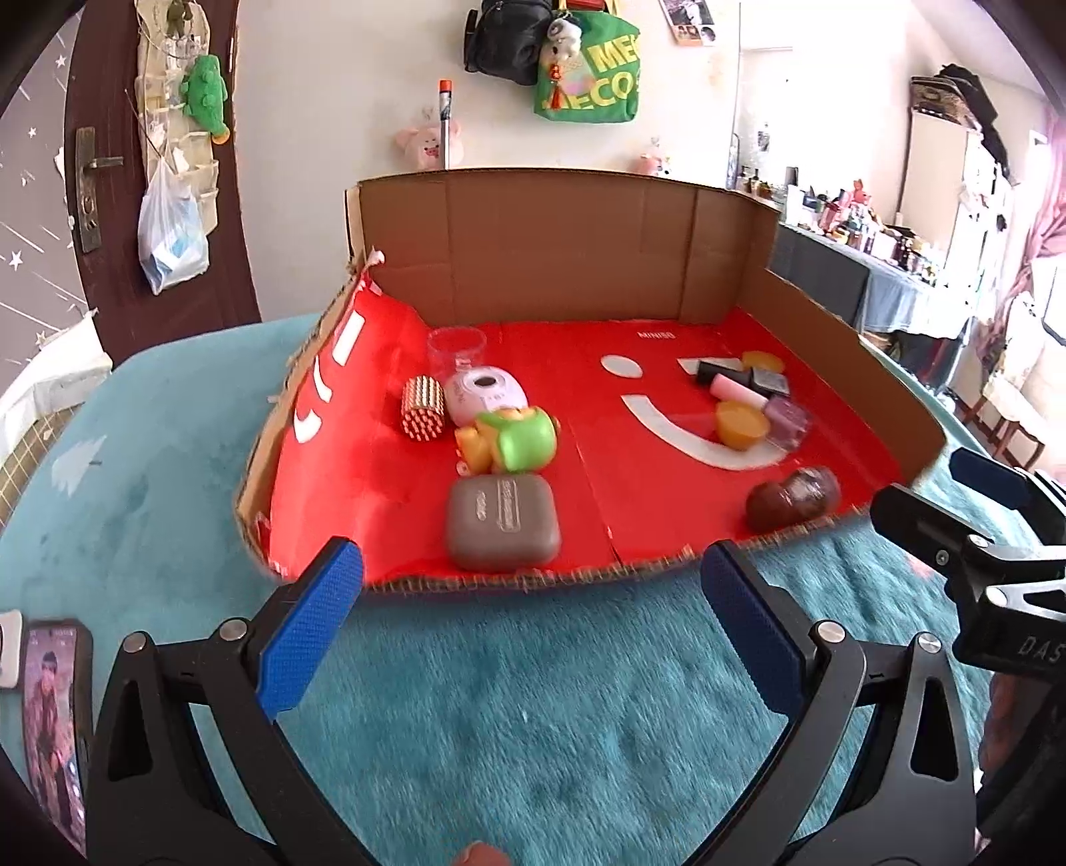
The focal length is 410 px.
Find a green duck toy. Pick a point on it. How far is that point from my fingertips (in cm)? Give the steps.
Where the fingertips would meet: pixel (528, 532), depth ≈ 13.1 cm
Green duck toy: pixel (505, 440), depth ≈ 18.7 cm
Ahead = object depth - fingertip depth = 18.7 - 13.1 = 5.6 cm
Right of the fingertips ≈ -1.1 cm
Down from the fingertips ≈ -2.8 cm
Straight-line distance = √(ahead² + right² + down²) = √(5.6² + (-1.1)² + (-2.8)²) = 6.4 cm
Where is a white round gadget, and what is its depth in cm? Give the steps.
Location: (483, 389)
Opposite edges: (446, 403), (517, 382)
Span in the image = √((517 - 446)² + (403 - 382)²) = 74 px
Physical span ≈ 4.4 cm
Distance = focal length · physical span / span in the image = 410 · 4.4 / 74 = 24.4 cm
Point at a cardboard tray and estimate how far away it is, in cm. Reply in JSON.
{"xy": [479, 244], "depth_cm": 31.0}
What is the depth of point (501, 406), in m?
0.227
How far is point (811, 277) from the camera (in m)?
1.050
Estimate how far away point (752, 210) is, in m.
0.304
